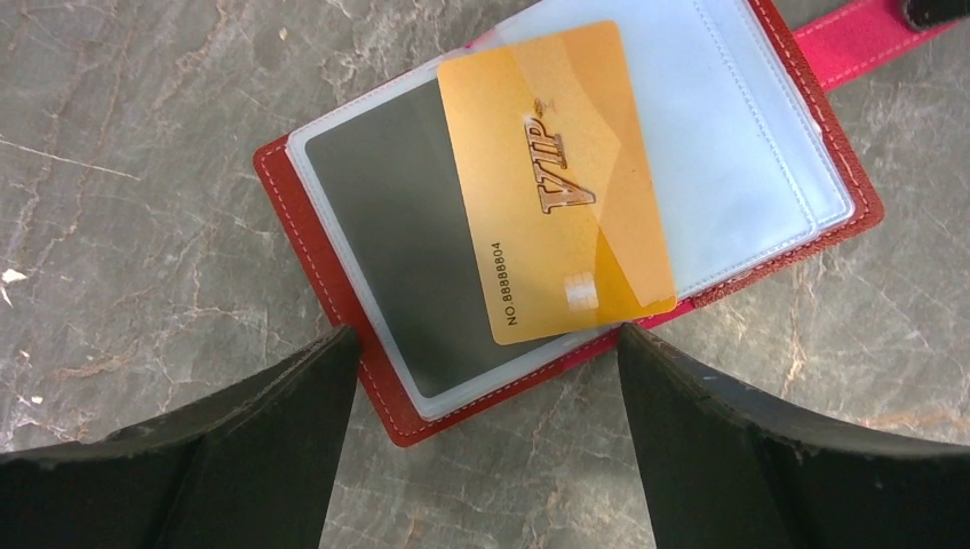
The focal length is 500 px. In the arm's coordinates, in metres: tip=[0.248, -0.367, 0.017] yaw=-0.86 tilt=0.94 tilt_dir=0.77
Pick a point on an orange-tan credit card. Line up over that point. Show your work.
Orange-tan credit card: at (537, 94)
Where the gripper would land: (486, 337)
Error right in the image: about 0.017 m
Error up in the image: about 0.070 m
Image right, in the arm's axes = (cos(yaw), sin(yaw)) = (cos(-0.86), sin(-0.86)) = (0.652, -0.758)
Image up, in the arm's axes = (-sin(yaw), cos(yaw)) = (0.758, 0.652)
Move = error right * image right + error up * image up = 0.017 * (0.652, -0.758) + 0.070 * (0.758, 0.652) = (0.064, 0.033) m
Goal = tip + move = (0.248, -0.367) + (0.064, 0.033) = (0.312, -0.334) m
Distance to move = sqrt(0.064^2 + 0.033^2) = 0.072 m
Lined up already (within 0.02 m)? 0.072 >= 0.02, so no
